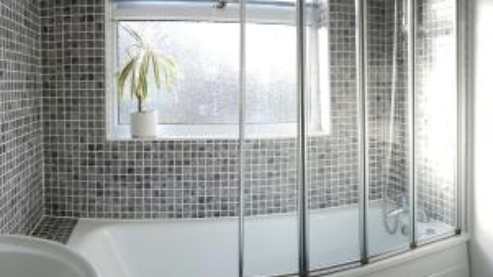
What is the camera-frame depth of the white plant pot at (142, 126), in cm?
231.8
